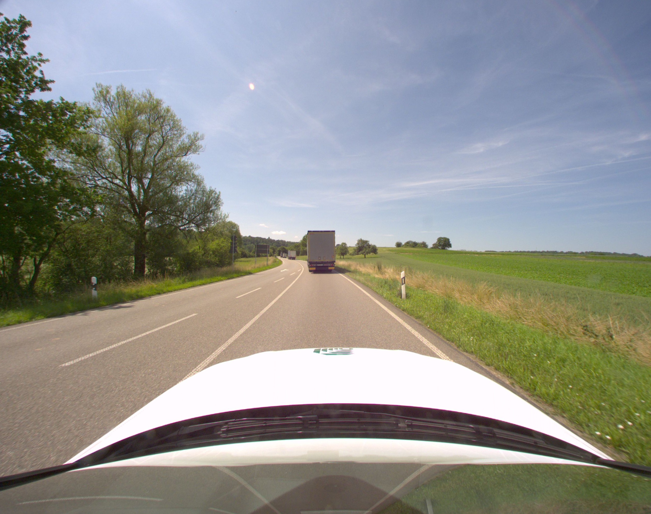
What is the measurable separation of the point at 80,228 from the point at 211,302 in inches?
510

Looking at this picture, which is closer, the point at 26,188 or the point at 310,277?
the point at 26,188

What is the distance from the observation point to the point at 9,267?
40.9 feet

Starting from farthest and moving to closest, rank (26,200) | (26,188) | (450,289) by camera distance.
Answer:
(26,200) > (26,188) > (450,289)

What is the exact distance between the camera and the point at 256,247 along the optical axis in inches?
1667

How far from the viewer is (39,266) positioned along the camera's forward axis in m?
14.9

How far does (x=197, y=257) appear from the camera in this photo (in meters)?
28.4

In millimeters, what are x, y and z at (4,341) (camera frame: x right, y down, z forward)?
(-6407, 1669, 4790)

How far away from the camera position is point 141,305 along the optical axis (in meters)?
8.46

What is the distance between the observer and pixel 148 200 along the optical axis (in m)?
21.6

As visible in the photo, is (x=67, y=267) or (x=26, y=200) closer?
(x=26, y=200)

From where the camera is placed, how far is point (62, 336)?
504 centimetres

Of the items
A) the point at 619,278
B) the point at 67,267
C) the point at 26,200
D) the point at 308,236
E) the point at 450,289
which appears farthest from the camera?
the point at 619,278

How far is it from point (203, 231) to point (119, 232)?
10601 mm

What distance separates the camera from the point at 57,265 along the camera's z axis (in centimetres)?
1409

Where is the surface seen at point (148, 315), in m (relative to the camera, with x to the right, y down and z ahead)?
(-5.03, 1.64, 6.76)

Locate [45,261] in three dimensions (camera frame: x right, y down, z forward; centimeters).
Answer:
(-1573, 34, 1347)

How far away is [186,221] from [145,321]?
64.8ft

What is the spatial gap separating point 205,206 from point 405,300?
23289 mm

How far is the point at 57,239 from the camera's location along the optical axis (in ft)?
39.8

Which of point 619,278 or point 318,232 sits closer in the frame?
point 318,232

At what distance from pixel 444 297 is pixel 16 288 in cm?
1879

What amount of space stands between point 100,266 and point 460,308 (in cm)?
2137
